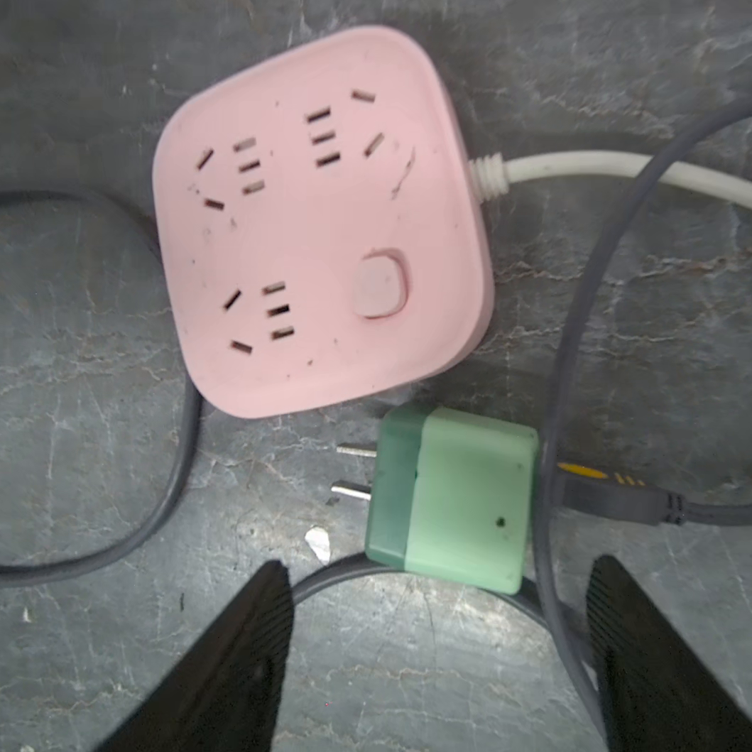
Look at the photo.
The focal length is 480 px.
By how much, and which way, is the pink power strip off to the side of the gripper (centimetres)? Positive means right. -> -3.2
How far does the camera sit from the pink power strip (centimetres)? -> 13.5
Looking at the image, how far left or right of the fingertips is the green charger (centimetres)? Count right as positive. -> +0.5
